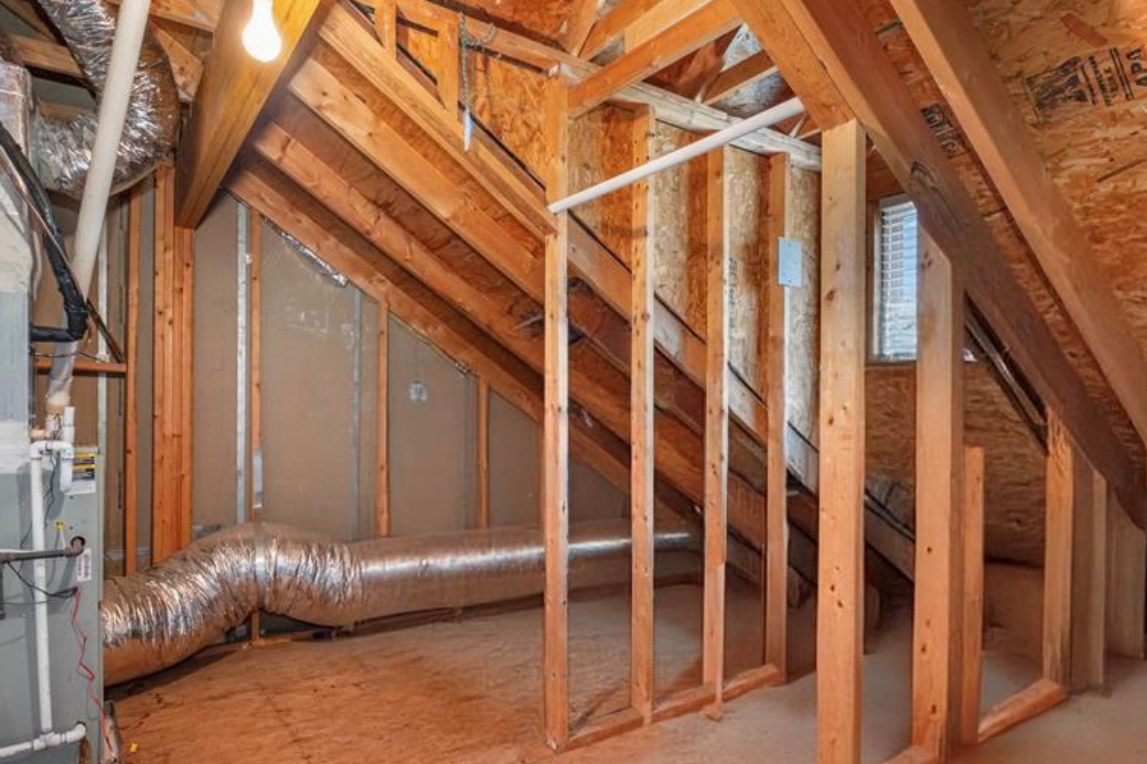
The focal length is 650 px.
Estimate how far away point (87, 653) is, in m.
1.88
